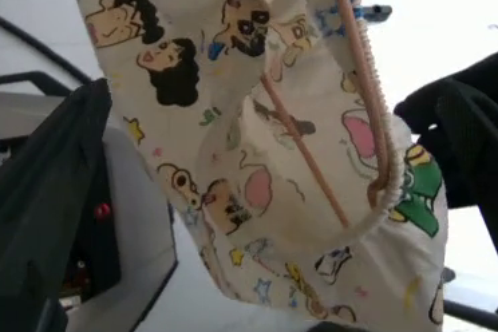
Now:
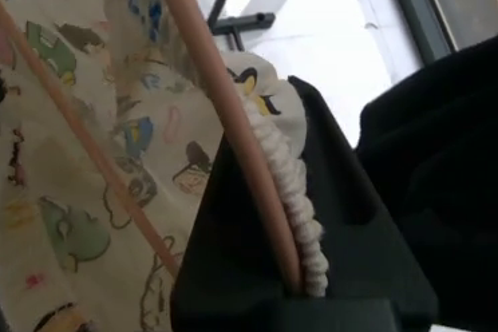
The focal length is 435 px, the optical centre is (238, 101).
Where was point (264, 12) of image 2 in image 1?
[381, 5]
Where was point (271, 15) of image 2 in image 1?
[388, 8]
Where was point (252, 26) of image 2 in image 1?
[368, 18]
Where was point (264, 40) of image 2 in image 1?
[375, 31]
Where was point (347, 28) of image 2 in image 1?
[466, 24]
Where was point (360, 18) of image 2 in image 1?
[482, 13]
